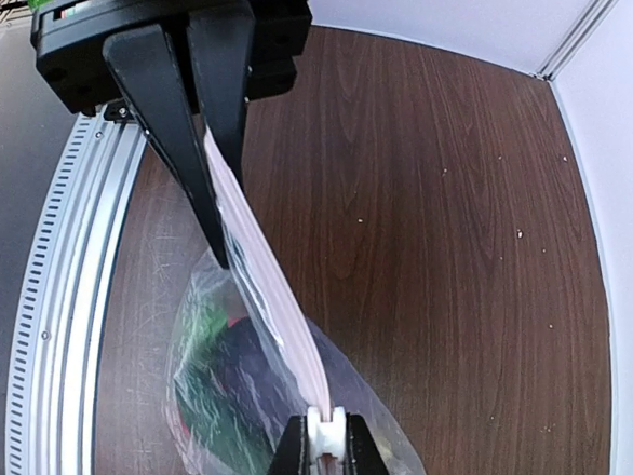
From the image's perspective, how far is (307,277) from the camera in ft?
1.335

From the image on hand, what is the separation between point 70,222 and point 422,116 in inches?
20.13

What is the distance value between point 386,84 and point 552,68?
0.424 m

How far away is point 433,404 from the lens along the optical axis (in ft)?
1.220

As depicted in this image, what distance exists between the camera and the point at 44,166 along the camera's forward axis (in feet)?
1.349

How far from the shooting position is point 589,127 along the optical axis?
53.4 centimetres

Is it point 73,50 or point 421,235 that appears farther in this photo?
point 421,235

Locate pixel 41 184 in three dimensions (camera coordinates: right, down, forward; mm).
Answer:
(-378, -73, 402)

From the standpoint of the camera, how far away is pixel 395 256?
429 mm

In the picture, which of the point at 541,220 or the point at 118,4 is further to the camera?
the point at 541,220

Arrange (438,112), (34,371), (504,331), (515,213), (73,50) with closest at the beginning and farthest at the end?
(73,50) → (34,371) → (504,331) → (515,213) → (438,112)

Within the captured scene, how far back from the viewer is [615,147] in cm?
47.0

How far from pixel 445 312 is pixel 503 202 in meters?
0.194

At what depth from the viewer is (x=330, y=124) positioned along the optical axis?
0.485 meters

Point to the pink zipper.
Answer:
(268, 294)

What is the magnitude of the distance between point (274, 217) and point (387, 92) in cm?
26.9

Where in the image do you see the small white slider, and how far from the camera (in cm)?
(324,429), 8.2 cm

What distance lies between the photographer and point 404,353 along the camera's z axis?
1.276 ft

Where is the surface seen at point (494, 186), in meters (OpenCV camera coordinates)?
(0.257, -0.075, 0.486)
